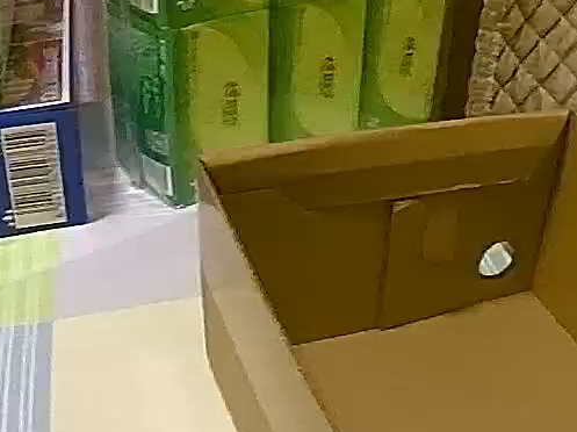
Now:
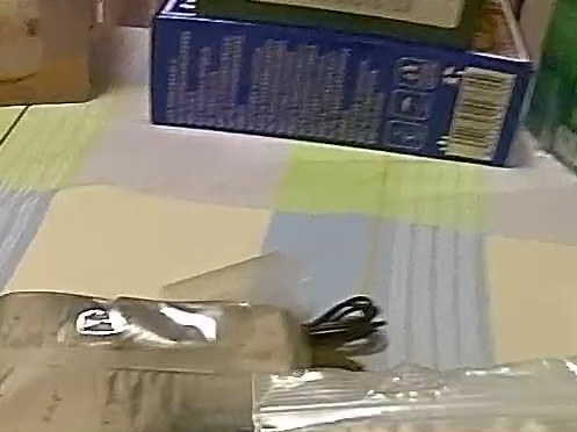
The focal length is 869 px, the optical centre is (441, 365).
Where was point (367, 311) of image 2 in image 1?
out of view
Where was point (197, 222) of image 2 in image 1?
out of view
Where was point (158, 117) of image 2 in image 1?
out of view
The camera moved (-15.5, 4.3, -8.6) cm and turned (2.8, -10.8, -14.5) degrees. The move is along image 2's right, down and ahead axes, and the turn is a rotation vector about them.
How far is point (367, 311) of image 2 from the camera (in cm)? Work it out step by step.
Match in image 1: out of view, so can't triangulate
Depth by eye ≈ 48.5 cm
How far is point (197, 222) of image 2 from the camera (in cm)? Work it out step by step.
Match in image 1: out of view, so can't triangulate
Depth by eye ≈ 54.0 cm
